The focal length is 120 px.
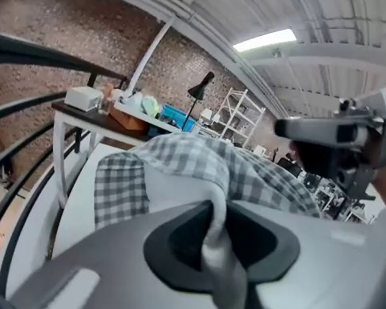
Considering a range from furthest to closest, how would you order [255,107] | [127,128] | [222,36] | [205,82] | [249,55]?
[255,107] > [249,55] > [222,36] > [205,82] > [127,128]

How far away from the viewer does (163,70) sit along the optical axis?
2.25 m

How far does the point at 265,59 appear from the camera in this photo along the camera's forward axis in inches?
68.09

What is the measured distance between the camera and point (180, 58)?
2219 millimetres

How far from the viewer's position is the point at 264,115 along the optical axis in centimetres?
374.3

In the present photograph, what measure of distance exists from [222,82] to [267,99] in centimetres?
191.2

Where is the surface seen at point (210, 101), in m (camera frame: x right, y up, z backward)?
(0.433, 1.376, -2.934)

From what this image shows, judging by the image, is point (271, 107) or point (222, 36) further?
point (271, 107)

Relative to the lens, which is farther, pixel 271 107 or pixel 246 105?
pixel 271 107

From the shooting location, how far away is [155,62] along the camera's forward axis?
213.8 cm

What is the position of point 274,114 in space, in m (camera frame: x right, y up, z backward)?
(3.092, 1.523, -3.846)

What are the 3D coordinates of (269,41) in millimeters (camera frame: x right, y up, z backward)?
(992, 1560, -1035)

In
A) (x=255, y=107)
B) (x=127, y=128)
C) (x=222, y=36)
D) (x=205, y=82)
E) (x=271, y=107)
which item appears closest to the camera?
(x=127, y=128)

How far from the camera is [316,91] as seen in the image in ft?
6.01

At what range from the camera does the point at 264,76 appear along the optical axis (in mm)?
2763

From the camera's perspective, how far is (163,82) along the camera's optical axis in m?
2.39

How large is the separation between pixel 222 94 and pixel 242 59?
40.30 inches

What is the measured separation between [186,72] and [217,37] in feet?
3.37

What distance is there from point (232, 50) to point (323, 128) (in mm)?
3063

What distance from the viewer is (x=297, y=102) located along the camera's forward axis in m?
2.88

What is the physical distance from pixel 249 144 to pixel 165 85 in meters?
3.41

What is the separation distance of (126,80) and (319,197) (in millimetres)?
7583

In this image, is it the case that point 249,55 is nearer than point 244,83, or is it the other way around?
point 249,55
